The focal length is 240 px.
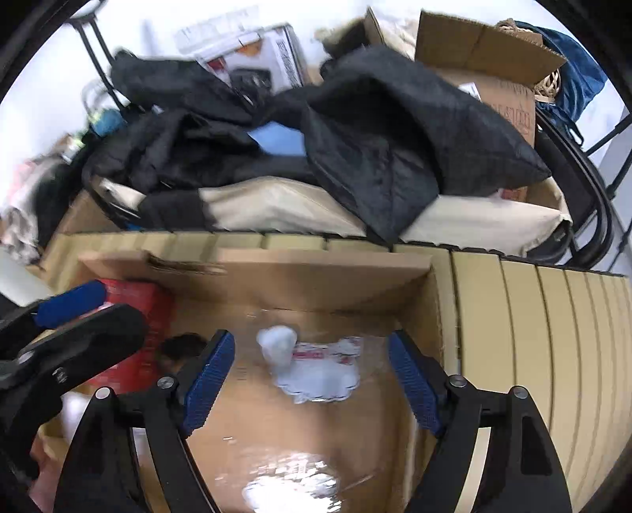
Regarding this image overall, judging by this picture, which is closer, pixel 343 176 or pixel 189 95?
pixel 343 176

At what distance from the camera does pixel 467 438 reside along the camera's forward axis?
0.044 meters

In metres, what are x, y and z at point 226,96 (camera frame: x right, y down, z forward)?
(-0.177, -0.356, 0.389)

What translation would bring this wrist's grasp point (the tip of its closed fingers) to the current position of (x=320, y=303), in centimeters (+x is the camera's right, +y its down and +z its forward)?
(0.5, -1.2, 3.6)

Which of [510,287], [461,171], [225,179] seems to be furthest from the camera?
[225,179]

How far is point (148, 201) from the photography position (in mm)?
286

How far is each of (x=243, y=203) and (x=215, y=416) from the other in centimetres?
20.2

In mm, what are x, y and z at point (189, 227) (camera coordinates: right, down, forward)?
(-151, -50, 271)

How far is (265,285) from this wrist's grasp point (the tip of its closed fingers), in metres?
0.046

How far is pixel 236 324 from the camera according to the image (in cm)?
18.2

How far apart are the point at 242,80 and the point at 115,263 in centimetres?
49.7

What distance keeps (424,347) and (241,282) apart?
118 mm

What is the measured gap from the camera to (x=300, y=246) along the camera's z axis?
0.217m

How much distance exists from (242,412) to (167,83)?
21.71 inches

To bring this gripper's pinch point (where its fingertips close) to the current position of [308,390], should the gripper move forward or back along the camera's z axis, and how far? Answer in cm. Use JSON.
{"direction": "forward", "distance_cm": 2.3}

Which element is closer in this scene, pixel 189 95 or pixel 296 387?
pixel 296 387

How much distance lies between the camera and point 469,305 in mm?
172

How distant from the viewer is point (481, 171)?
143 millimetres

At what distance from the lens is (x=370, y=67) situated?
119mm

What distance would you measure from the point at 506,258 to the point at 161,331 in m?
0.327

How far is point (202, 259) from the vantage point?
0.223 metres

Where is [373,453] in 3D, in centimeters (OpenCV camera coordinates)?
(4.1, 12.5, 12.4)

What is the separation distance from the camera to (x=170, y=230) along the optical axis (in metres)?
0.278

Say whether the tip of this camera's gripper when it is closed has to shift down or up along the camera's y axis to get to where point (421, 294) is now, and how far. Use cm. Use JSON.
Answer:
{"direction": "up", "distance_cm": 2.1}

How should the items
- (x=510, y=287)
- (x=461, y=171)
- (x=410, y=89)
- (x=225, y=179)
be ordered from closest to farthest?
(x=410, y=89) < (x=461, y=171) < (x=510, y=287) < (x=225, y=179)

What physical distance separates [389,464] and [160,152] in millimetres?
401

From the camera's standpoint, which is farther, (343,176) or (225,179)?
(225,179)
